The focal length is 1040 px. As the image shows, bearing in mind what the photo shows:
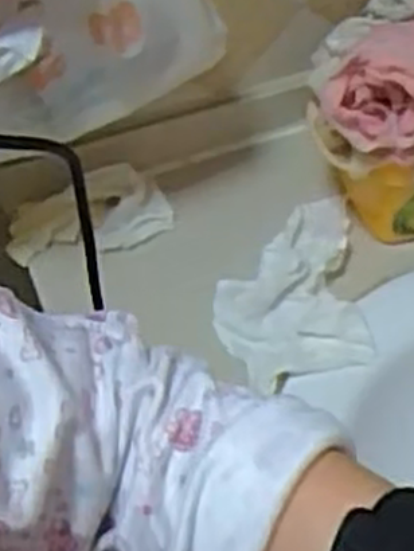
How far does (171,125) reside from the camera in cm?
87.4

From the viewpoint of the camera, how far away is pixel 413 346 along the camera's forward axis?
78.2 cm

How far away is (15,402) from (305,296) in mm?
467

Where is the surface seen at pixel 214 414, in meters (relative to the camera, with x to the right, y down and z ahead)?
(0.003, 0.051, 0.395)

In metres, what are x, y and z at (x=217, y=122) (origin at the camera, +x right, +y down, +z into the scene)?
(0.009, -0.131, 0.888)

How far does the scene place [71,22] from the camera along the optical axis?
2.112 ft

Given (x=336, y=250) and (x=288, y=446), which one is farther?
(x=336, y=250)

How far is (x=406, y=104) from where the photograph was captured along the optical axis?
0.703m

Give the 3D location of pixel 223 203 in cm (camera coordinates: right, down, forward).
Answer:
(1.5, -6.5, 93.5)

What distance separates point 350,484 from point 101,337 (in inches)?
4.55

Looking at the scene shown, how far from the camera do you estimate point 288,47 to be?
2.815 feet

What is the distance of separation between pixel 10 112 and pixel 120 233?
0.641 ft

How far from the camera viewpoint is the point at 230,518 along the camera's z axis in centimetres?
37.4

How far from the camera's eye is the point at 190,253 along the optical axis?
95.0cm

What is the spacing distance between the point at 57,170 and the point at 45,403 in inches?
19.41

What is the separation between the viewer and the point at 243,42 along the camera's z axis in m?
0.838

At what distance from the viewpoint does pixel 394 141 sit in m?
0.724

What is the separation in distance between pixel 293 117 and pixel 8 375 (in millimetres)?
586

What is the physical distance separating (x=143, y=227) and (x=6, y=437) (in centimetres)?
49.5
